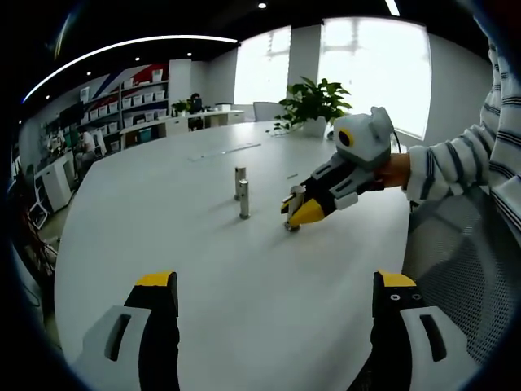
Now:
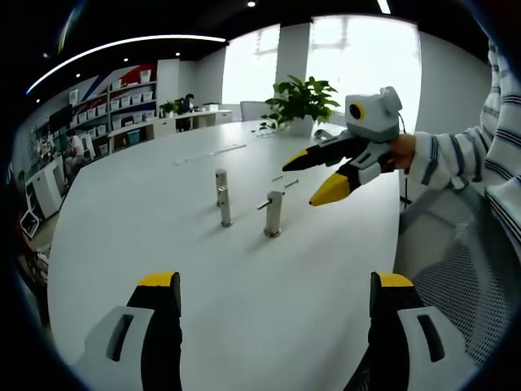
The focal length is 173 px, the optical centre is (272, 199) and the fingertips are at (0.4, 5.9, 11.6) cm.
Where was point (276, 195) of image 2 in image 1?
[299, 189]
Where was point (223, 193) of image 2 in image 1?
[244, 186]
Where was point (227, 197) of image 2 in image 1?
[247, 190]
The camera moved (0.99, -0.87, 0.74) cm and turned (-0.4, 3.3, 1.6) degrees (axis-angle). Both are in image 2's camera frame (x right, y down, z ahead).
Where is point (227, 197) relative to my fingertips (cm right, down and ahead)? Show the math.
Same point in image 1: (247, 190)
Lens distortion: small
Corrected for the turn = (247, 190) rotated by (0.4, -3.3, -1.6) degrees = (236, 190)
Parallax in x = 236 - 227 = 9 px, too small to triangulate
Depth by eye ~ 23.3 cm
Right of the camera = (x - centre x) * depth / focal length = (227 - 272) * 23.3 / 173 = -6.1 cm
Down from the camera = (y - centre y) * depth / focal length = (197 - 199) * 23.3 / 173 = -0.3 cm
Offset = (right, down, depth) - fingertips = (-6.1, -0.3, 23.3) - (0.4, 5.9, 11.6) = (-6.5, -6.2, 11.7) cm
Is that point where the fingertips would close? no
